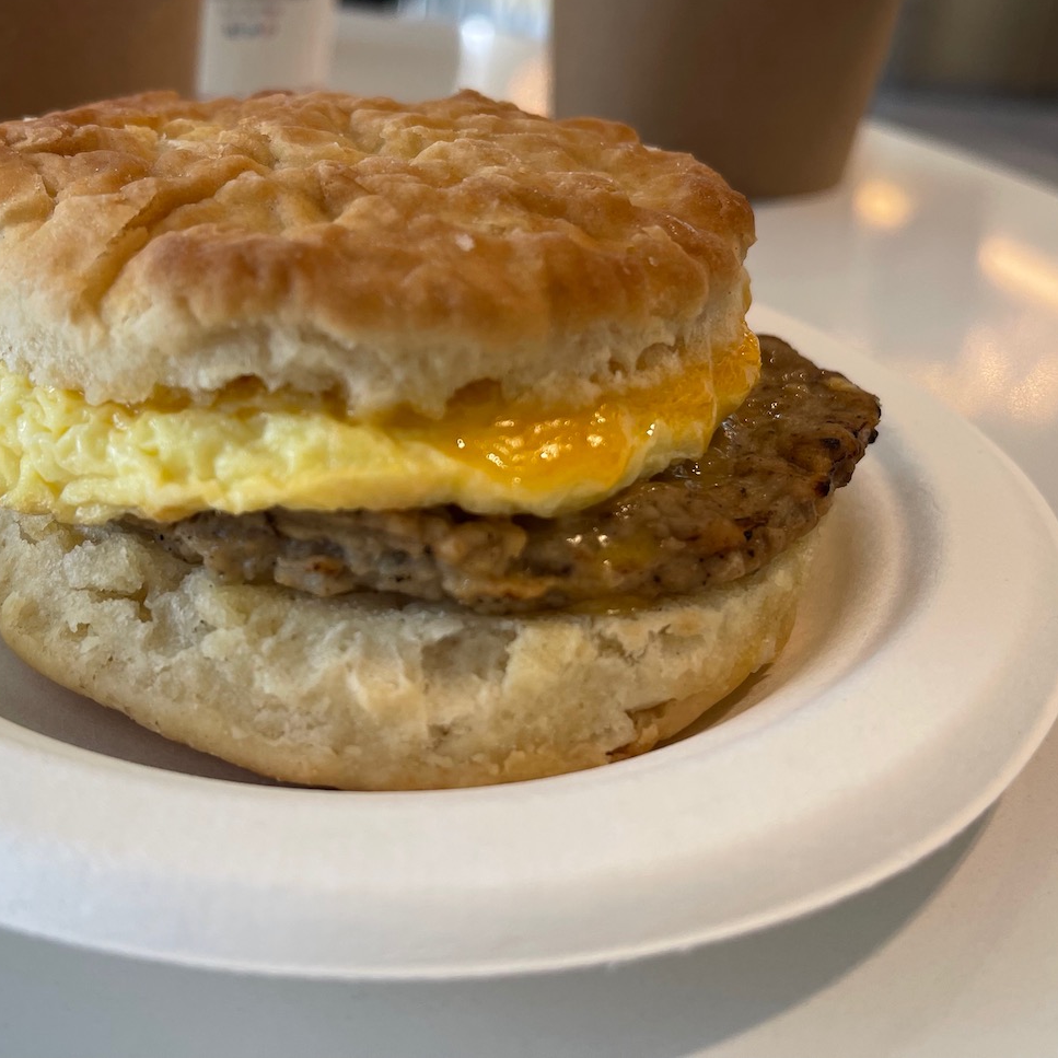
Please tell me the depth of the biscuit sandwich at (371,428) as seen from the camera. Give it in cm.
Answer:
18.8 cm
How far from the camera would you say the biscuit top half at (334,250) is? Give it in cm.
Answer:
18.7 cm
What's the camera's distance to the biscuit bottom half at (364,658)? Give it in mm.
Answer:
193 mm
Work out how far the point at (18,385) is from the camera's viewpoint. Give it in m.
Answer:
0.208 m
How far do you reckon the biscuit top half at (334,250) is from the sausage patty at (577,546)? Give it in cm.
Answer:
4.2 cm
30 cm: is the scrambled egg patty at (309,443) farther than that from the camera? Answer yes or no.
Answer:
no
